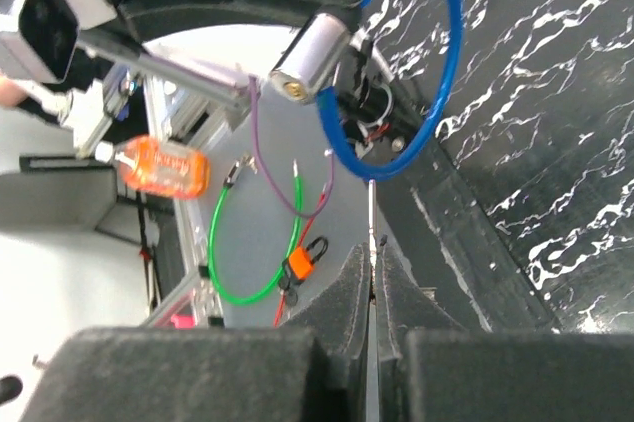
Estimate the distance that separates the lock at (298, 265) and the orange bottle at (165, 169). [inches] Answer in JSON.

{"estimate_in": 14.7}

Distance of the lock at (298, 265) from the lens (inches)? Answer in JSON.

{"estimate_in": 25.7}

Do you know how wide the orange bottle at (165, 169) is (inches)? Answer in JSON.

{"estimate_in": 4.0}

